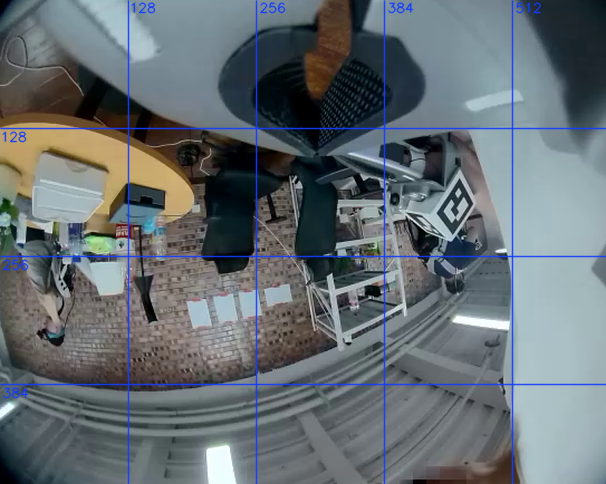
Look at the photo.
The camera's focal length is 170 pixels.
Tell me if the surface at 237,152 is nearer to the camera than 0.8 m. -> no
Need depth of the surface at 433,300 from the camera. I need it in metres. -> around 2.85 m
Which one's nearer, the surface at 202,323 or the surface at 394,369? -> the surface at 202,323
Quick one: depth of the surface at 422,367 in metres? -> around 1.53 m
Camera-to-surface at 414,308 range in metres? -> around 2.62 m
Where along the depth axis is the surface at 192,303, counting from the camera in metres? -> around 1.56 m
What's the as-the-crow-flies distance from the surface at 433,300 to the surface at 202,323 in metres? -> around 3.99 m
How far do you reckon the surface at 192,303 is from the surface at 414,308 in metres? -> around 3.41 m
